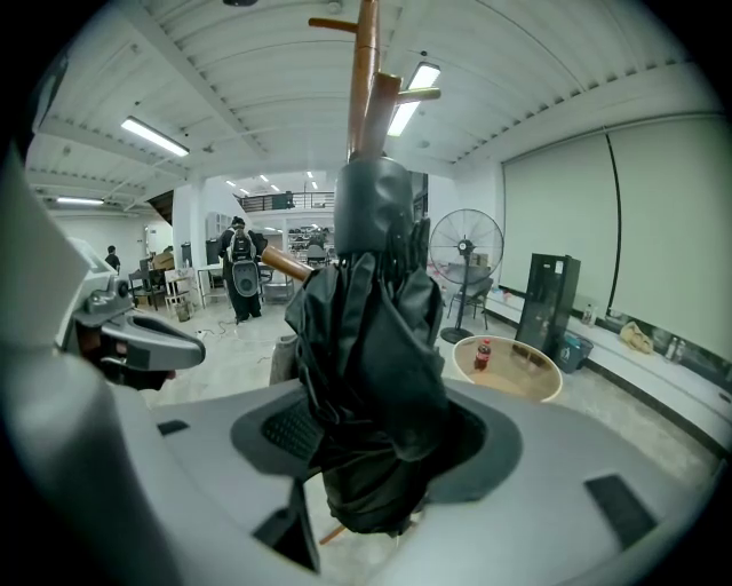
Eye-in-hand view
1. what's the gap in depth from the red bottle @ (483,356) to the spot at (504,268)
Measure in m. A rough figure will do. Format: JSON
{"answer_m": 1.8}
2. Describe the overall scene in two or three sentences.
The view shows a bright indoor workspace with a white ceiling, strip lights and pale blinds along the right side. A bundle of black material and a brown wooden-looking pole fill the centre foreground, in front of grey machine parts. Behind them are people, chairs, tables and a round table with a drink on it.
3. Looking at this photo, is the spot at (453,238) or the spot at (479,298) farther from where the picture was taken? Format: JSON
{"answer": "spot at (479,298)"}
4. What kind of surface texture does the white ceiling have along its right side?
It has a ribbed, corrugated look.
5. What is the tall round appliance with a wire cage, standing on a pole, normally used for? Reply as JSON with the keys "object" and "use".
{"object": "standing fan", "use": "blowing air to cool a room"}
